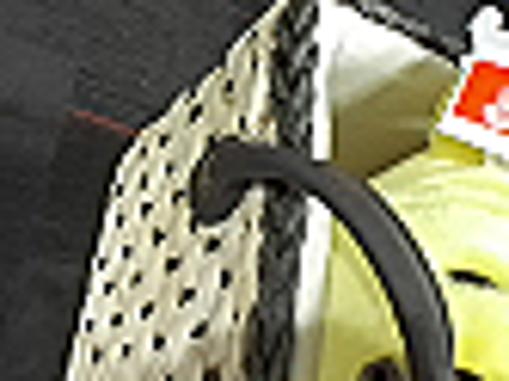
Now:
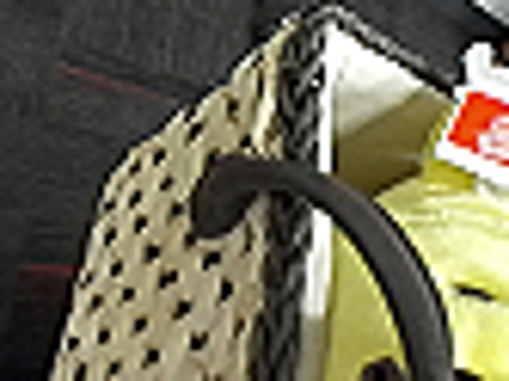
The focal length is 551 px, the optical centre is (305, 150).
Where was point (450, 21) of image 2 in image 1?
out of view
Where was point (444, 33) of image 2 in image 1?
out of view
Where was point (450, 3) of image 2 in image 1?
out of view
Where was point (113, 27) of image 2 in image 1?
out of view
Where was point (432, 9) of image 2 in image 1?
out of view
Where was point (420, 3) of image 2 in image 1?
out of view
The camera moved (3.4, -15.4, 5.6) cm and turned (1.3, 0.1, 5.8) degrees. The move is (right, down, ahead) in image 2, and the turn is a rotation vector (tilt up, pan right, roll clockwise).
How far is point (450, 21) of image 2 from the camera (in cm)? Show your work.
In image 1: out of view, so can't triangulate
Estimated depth ≈ 176.6 cm
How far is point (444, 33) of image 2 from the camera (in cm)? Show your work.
In image 1: out of view, so can't triangulate
Estimated depth ≈ 178.9 cm
